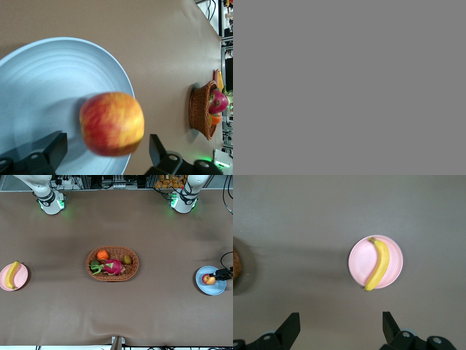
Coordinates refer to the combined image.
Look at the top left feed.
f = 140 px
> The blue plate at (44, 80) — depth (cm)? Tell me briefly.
In camera coordinates, the blue plate at (44, 80) has a depth of 14.5 cm.
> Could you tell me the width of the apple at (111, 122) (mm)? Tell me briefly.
The real-world width of the apple at (111, 122) is close to 67 mm.
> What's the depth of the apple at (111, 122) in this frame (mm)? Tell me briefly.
In this image, the depth of the apple at (111, 122) is roughly 133 mm.
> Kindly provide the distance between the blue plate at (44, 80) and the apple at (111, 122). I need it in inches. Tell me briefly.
From the blue plate at (44, 80) to the apple at (111, 122) it is 3.2 in.
